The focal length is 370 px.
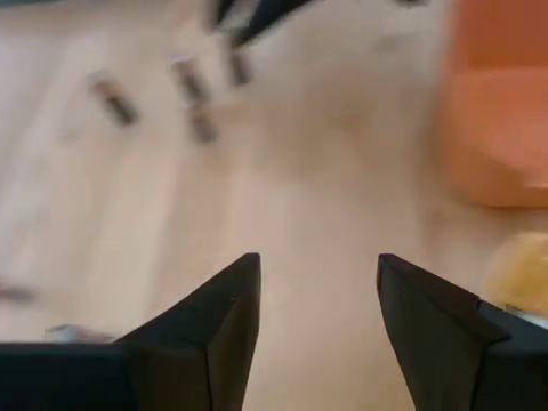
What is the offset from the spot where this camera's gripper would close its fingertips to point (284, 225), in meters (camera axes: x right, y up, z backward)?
(-0.007, 0.006, -0.157)

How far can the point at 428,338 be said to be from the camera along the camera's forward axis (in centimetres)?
7.5

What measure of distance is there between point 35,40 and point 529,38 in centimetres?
45.1

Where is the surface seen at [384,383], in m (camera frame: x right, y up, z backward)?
(0.066, -0.106, -0.215)

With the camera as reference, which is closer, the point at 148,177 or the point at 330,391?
the point at 330,391

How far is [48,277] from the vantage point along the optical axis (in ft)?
0.891

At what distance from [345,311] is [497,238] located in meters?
0.115

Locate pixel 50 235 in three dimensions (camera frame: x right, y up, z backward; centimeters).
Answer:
(-17.0, -2.3, -28.6)

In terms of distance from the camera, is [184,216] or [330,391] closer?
[330,391]

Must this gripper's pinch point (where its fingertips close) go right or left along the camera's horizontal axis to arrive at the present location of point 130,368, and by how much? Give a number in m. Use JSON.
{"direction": "left", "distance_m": 0.029}

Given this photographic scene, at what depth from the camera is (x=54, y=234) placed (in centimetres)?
28.7

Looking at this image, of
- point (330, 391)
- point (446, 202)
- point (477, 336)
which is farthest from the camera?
point (446, 202)

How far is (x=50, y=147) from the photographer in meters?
0.324

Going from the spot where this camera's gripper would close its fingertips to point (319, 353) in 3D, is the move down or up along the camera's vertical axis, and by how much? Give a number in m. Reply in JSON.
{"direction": "down", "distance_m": 0.072}

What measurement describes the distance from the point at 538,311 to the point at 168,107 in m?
0.312

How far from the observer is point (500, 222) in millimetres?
246

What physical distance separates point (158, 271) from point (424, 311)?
219 millimetres

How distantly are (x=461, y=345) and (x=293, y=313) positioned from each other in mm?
182

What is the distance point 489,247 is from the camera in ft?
0.789

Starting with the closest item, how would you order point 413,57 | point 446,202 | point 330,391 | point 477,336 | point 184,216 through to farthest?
point 477,336, point 330,391, point 446,202, point 184,216, point 413,57

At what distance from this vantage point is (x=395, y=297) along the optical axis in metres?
0.091

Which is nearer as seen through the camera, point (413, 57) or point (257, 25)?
point (257, 25)

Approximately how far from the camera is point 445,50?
1.029ft

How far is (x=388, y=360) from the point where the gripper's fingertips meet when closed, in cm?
14.4

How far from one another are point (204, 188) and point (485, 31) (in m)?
0.239

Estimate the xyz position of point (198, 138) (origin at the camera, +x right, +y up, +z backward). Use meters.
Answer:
(-0.062, 0.055, -0.308)

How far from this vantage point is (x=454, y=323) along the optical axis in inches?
2.60
